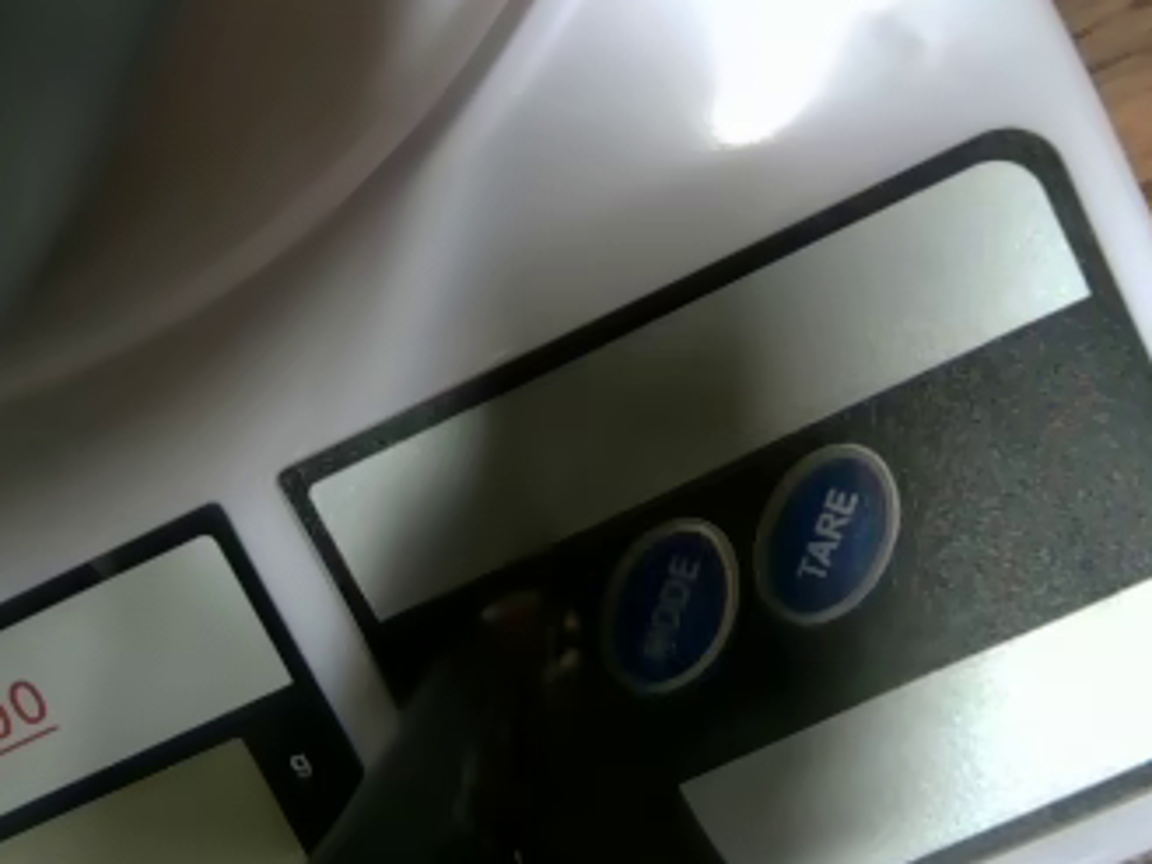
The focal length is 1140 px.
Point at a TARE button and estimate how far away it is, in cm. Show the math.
Pixel: (831, 515)
Edges: (781, 616), (875, 452)
Size in the image = sqrt((875 - 781)^2 + (616 - 452)^2) = 189 px
Physical size: about 1.6 cm
Distance = focal length * physical size / size in the image = 1140 * 1.6 / 189 = 9.7 cm
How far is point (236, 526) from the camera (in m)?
0.096
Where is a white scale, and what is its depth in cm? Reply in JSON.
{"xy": [646, 229], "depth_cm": 9.2}
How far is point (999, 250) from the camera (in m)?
0.090
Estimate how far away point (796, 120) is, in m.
0.090
